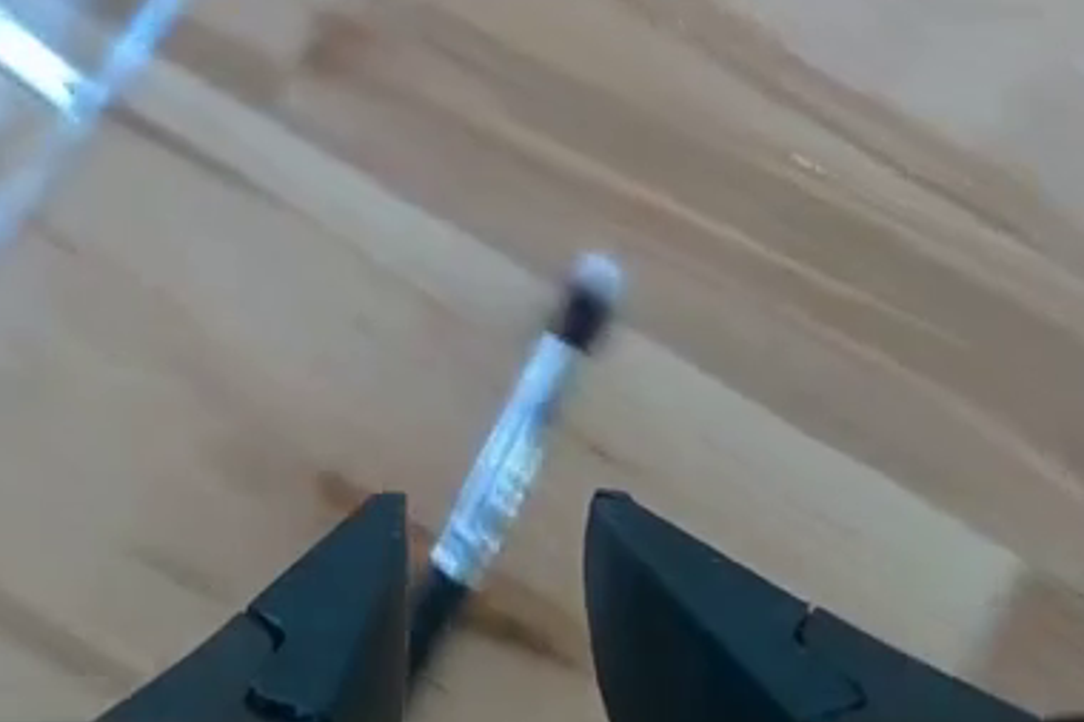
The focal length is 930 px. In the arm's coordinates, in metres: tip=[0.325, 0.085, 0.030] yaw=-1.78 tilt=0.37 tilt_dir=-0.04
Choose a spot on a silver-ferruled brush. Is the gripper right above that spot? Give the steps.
Silver-ferruled brush: at (512, 452)
Going straight down, the gripper lands at: (504, 485)
Offset right in the picture ≈ 0.001 m
Offset up in the picture ≈ 0.005 m
Picture right, in the arm's axes = (cos(yaw), sin(yaw)) = (cos(-1.78), sin(-1.78)) = (-0.208, -0.978)
Picture up, in the arm's axes = (-sin(yaw), cos(yaw)) = (0.978, -0.208)
Move = offset right × picture right + offset up × picture up = 0.001 × (-0.208, -0.978) + 0.005 × (0.978, -0.208) = (0.005, -0.002) m
Goal = tip + move = (0.325, 0.085) + (0.005, -0.002) = (0.330, 0.083) m
Length of the move = √(0.005² + (-0.002)²) = 0.005 m
Lined up (within 0.02 m)? 0.005 < 0.02, so yes
